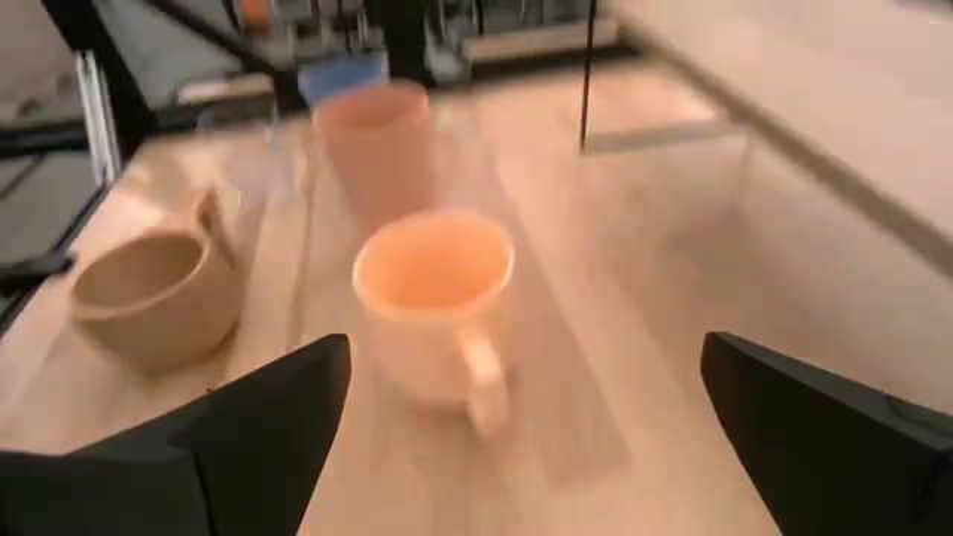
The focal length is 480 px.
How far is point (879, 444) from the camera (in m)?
0.064
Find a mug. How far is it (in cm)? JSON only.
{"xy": [173, 319], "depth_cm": 29.8}
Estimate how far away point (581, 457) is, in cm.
26.0
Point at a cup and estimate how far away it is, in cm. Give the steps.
Pixel: (432, 276)
Edges: (432, 406), (434, 212)
Span in pixels = sqrt((434 - 432)**2 + (406 - 212)**2) = 194 px
Physical span ~ 11.1 cm
Distance = focal length * physical span / span in pixels = 480 * 11.1 / 194 = 27.5 cm
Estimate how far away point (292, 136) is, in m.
0.597
